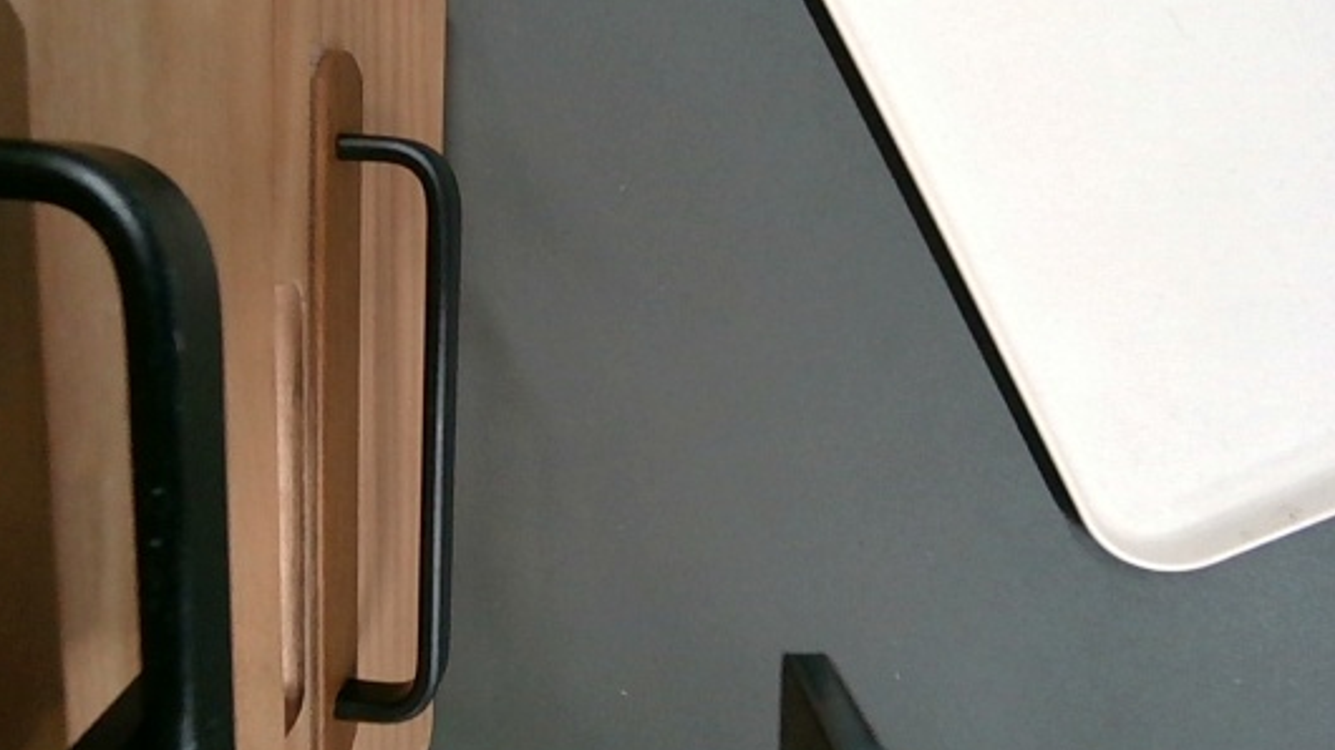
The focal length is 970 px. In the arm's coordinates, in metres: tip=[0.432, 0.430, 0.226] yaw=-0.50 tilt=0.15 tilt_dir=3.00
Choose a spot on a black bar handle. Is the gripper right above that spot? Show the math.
Black bar handle: at (144, 220)
Spot straight below the gripper: (607, 364)
Error right in the picture ≈ -0.030 m
Error up in the picture ≈ 0.075 m
Picture right, in the arm's axes = (cos(yaw), sin(yaw)) = (cos(-0.50), sin(-0.50)) = (0.878, -0.479)
Picture up, in the arm's axes = (-sin(yaw), cos(yaw)) = (0.479, 0.878)
Move = error right · picture right + error up · picture up = -0.030 · (0.878, -0.479) + 0.075 · (0.479, 0.878) = (0.010, 0.080) m
New position = tip + move = (0.432, 0.430) + (0.010, 0.080) = (0.442, 0.510) m
Length of the move = √(0.010² + 0.080²) = 0.081 m
Lined up (within 0.02 m)? 0.081 ≥ 0.02, so no
